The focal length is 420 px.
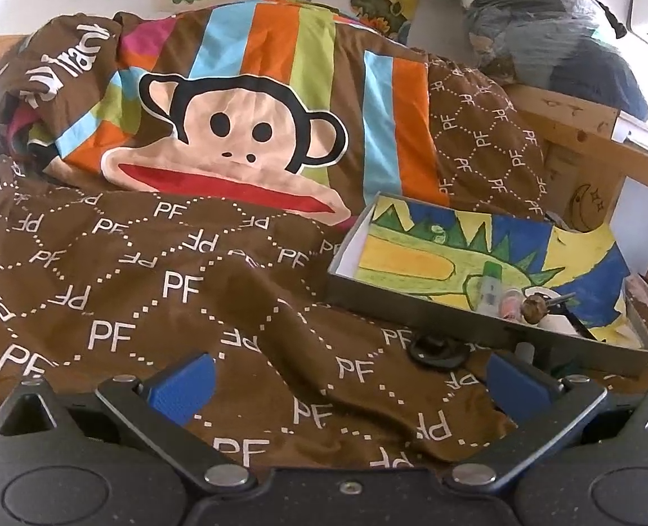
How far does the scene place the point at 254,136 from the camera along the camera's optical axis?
0.605 meters

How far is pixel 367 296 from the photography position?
38.3 cm

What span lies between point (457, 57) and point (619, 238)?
3.001 ft

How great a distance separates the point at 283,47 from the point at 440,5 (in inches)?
32.76

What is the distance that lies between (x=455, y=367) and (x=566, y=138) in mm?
707

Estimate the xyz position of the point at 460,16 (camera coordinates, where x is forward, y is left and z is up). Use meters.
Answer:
(1.202, -0.455, 0.843)

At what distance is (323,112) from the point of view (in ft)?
2.242

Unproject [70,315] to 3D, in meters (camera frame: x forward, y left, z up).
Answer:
(0.273, 0.191, -0.040)

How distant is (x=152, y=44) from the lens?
61.1cm

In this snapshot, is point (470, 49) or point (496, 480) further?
point (470, 49)

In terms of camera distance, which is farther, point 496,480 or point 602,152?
point 602,152

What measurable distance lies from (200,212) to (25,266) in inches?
8.09

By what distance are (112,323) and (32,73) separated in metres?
0.409

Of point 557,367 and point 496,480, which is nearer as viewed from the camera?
point 496,480

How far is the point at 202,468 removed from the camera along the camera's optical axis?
0.061 m

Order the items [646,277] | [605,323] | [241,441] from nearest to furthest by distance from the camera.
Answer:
1. [241,441]
2. [605,323]
3. [646,277]

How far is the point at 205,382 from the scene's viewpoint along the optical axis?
4.91 inches

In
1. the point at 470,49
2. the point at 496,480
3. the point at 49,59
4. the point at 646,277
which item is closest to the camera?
the point at 496,480

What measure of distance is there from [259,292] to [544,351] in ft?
0.864

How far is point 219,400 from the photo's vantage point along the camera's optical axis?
0.247 meters

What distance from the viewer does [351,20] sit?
32.53 inches

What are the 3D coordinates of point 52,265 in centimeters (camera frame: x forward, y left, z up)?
(32.2, 24.6, -0.4)

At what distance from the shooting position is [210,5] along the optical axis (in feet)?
3.661
